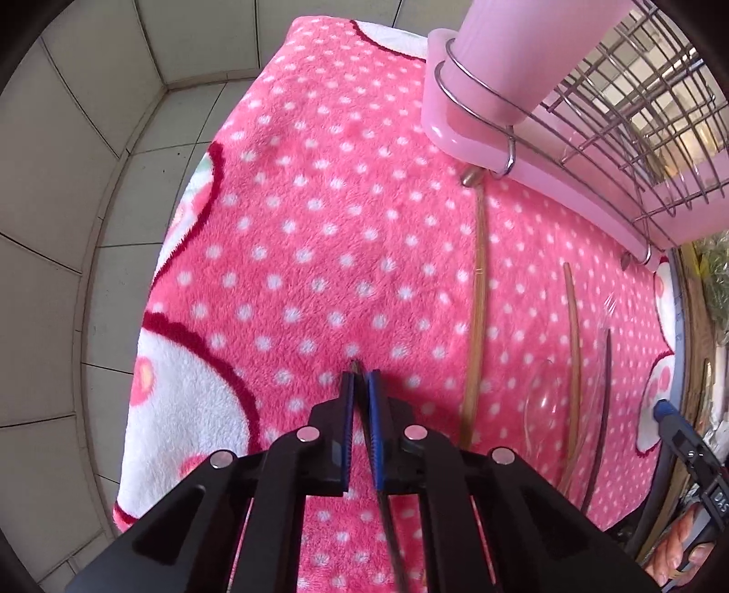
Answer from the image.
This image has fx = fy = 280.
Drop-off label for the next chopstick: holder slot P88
Of the point at x=538, y=348 and the point at x=259, y=362, which has the smaller depth?
Answer: The point at x=259, y=362.
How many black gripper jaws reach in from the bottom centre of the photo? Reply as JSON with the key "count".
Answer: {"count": 2}
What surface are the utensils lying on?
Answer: They are lying on a pink cloth with white dots.
Distance of the pink dotted towel located at x=319, y=228 from camera < 20 cm?
Answer: Yes.
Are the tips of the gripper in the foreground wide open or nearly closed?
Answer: The gripper's tips are nearly closed.
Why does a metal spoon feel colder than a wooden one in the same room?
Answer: Metal conducts heat away from your hand faster than wood does.
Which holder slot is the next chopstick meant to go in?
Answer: Slot P88
What is the depth value of the thin dark chopstick located at x=390, y=525?
Answer: 11.2 cm.
